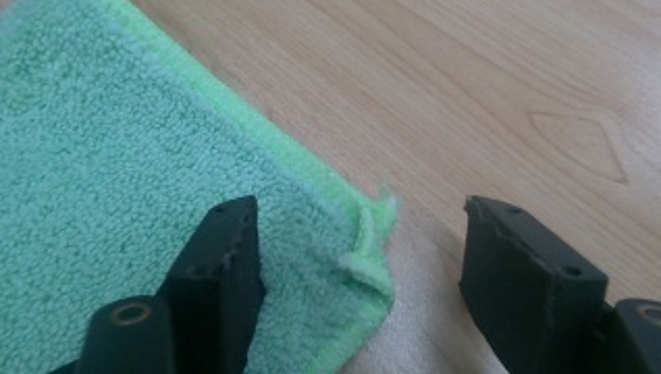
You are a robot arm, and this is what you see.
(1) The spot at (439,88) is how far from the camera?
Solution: 13.5 cm, roughly.
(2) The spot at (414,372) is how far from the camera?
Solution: 10.1 cm, roughly.
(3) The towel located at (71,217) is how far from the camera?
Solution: 9.9 cm, roughly.
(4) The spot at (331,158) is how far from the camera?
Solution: 12.4 cm, roughly.
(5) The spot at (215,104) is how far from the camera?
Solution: 11.3 cm, roughly.
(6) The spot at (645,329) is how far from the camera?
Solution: 6.0 cm, roughly.
